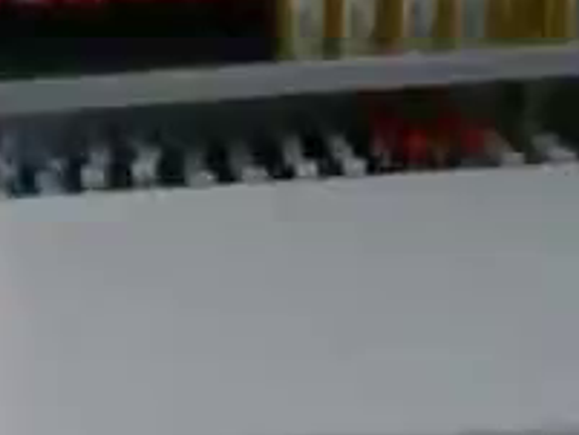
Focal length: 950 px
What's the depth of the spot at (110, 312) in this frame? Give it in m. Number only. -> 0.411
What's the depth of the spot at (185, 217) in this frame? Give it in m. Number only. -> 0.527
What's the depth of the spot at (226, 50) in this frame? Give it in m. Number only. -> 1.312
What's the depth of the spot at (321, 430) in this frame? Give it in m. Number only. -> 0.321
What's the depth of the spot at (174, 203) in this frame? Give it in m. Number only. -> 0.548
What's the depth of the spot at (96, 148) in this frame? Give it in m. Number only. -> 1.418
